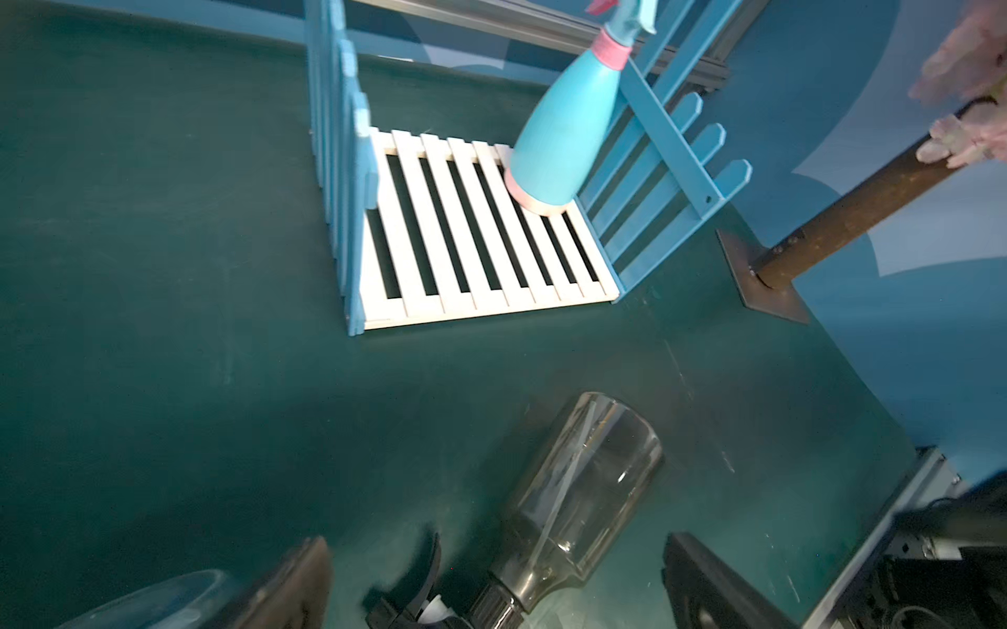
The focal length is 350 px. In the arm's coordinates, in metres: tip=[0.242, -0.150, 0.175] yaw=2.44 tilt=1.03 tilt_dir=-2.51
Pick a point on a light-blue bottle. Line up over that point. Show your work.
Light-blue bottle: pixel (557, 147)
Spot straight below the gripper: (405, 547)
Gap right in the picture ≈ 0.091 m
Gap up in the picture ≈ 0.310 m
Picture right, in the arm's axes = (cos(yaw), sin(yaw)) = (cos(2.44), sin(2.44)) = (-0.764, 0.645)
Picture up, in the arm's axes = (-sin(yaw), cos(yaw)) = (-0.645, -0.764)
Move = gap right × picture right + gap up × picture up = 0.091 × (-0.764, 0.645) + 0.310 × (-0.645, -0.764) = (-0.269, -0.178) m
Goal = tip + move = (0.242, -0.150) + (-0.269, -0.178) = (-0.027, -0.328) m
Length of the move = √((-0.269)² + (-0.178)²) = 0.323 m
Already lined up (within 0.02 m)? 0.323 ≥ 0.02, so no
